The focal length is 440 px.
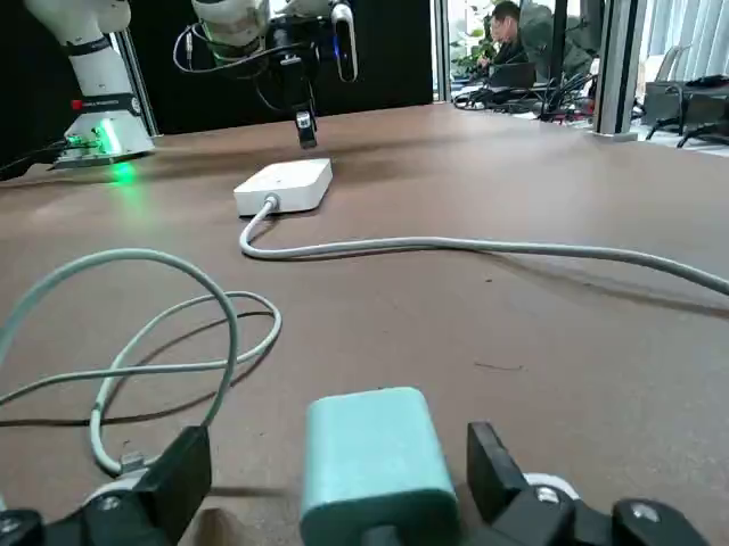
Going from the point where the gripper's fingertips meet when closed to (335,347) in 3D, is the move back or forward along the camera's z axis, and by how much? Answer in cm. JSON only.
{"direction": "forward", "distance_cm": 6.7}

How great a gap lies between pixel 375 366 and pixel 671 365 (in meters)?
0.126

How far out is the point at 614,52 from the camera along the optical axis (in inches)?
24.47

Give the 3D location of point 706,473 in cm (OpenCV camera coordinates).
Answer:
(10.6, 6.2, 13.6)

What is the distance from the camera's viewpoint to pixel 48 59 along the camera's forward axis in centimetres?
105.3

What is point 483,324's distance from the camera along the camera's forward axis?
0.750ft

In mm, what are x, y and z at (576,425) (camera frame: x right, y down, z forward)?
(77, 55, 159)

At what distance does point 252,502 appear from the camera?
0.143 meters

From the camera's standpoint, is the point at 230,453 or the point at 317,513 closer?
the point at 317,513

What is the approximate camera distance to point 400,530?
11.6 cm

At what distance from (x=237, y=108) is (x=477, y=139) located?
114.2cm

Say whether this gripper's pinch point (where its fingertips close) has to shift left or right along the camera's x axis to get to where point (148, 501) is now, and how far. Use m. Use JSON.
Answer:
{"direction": "left", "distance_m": 0.044}

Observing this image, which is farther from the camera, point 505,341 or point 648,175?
point 648,175

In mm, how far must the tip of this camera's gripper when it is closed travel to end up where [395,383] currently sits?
43

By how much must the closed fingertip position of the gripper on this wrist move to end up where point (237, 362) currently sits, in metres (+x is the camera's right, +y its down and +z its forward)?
(-0.054, -0.012, 0.060)

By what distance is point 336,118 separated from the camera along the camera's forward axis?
1565 millimetres

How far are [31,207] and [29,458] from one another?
2.015ft

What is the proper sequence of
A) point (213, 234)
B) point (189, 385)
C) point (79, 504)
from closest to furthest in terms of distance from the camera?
1. point (79, 504)
2. point (189, 385)
3. point (213, 234)

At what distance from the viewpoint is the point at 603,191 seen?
42.4 centimetres

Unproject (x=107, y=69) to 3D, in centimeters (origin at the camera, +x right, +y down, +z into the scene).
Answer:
(-60.2, -47.9, 101.9)

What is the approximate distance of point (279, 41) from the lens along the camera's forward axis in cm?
66.1

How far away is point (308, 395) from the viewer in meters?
0.191

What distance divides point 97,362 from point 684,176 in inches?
21.03

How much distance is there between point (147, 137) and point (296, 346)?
1103 millimetres

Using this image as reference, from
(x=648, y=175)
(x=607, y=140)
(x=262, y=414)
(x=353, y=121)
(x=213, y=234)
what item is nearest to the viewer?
(x=262, y=414)

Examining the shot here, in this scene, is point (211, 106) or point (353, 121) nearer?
point (353, 121)
